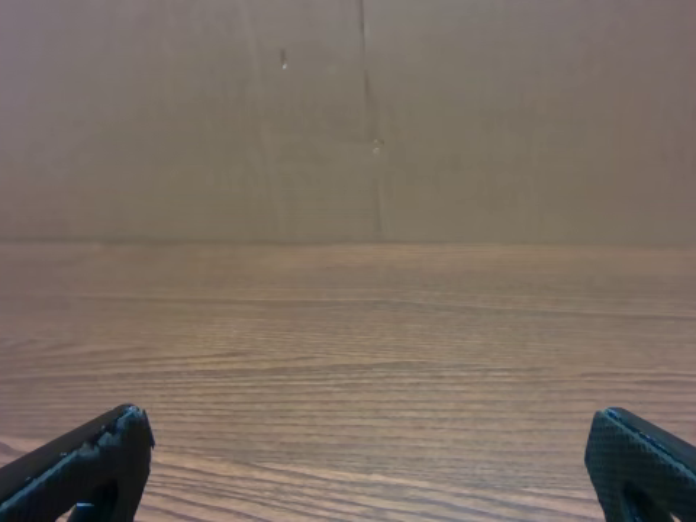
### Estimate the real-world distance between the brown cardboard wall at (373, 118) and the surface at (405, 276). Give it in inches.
7.7 in

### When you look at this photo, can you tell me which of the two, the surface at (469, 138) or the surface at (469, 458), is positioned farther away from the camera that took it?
the surface at (469, 138)

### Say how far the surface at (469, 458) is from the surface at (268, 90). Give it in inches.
18.6 in

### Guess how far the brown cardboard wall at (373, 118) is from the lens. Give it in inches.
22.4 in

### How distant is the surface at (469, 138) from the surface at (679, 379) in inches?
13.1 in

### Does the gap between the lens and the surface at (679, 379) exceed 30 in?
no

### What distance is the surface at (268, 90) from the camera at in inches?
23.0 in

